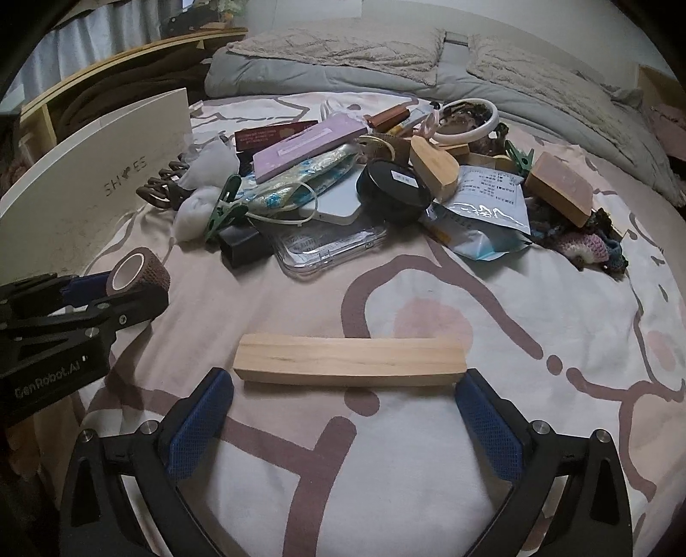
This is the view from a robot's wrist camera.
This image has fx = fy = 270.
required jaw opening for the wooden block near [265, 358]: 1.9 cm
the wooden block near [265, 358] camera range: 10.2 cm
